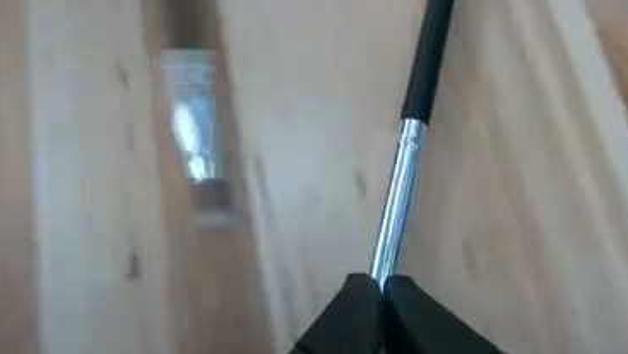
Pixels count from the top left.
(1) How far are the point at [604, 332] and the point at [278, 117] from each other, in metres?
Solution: 0.074 meters or so.
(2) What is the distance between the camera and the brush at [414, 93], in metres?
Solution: It's roughly 0.109 meters from the lens.
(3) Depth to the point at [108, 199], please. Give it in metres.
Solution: I'd say 0.104 meters.
